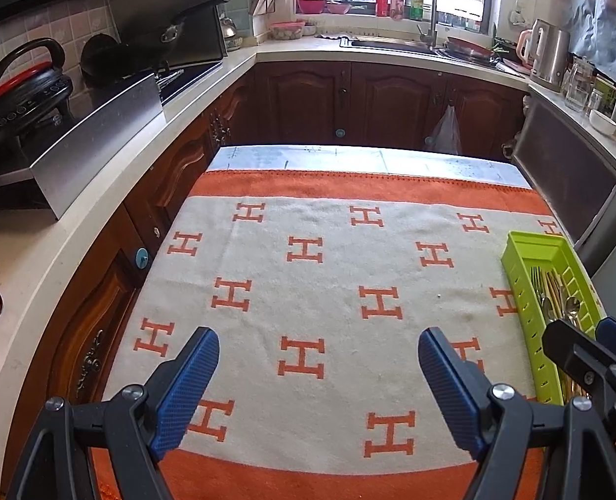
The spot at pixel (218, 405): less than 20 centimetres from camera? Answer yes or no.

no

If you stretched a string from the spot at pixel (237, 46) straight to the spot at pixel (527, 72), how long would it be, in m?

Around 1.279 metres.

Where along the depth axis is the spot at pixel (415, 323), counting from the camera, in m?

Close to 0.319 metres.

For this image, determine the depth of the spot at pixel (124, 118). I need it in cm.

I'd say 43.0 centimetres.

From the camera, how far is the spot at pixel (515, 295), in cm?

32.4 centimetres, roughly.

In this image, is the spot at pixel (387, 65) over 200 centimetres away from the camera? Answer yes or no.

no

